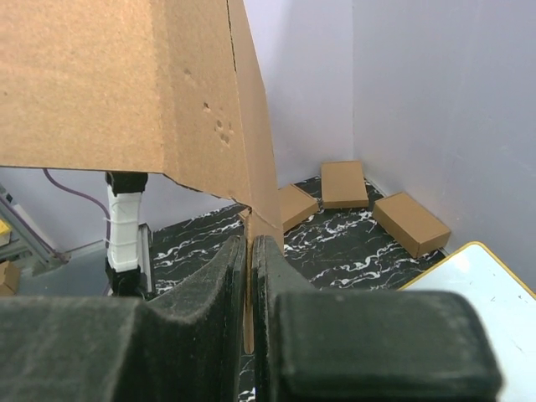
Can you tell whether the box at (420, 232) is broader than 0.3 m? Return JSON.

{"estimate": false}

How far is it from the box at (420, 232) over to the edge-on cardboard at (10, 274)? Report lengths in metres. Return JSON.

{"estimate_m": 1.129}

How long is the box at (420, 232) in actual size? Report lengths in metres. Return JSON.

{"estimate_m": 0.188}

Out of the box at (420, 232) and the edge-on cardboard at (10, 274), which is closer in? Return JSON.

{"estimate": "box"}

